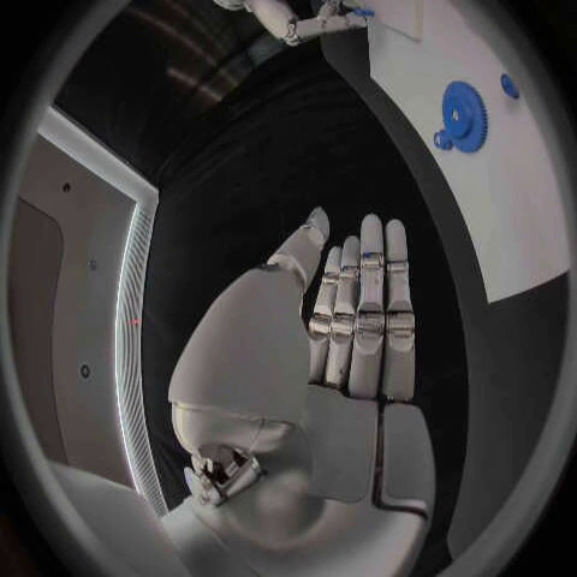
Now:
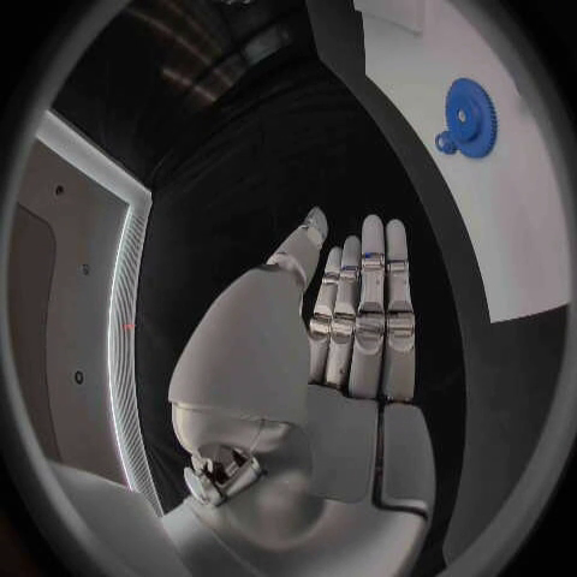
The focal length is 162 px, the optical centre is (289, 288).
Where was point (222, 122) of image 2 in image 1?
[228, 121]
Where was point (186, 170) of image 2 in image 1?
[193, 168]
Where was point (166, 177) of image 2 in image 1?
[172, 176]
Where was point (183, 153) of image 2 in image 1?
[189, 152]
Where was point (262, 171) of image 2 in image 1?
[268, 169]
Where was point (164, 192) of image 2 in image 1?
[170, 191]
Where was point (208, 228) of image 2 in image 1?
[215, 225]
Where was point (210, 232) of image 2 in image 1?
[218, 229]
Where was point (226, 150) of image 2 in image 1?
[232, 149]
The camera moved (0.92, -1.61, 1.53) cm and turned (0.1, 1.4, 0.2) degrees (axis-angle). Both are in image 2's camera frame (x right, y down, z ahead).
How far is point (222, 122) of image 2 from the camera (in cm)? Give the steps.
Same point in image 1: (228, 121)
Lens distortion: too large to triangulate
Estimated depth ≈ 92.7 cm
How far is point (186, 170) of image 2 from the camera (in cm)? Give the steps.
Same point in image 1: (193, 168)
Lens distortion: too large to triangulate
Estimated depth ≈ 102.7 cm
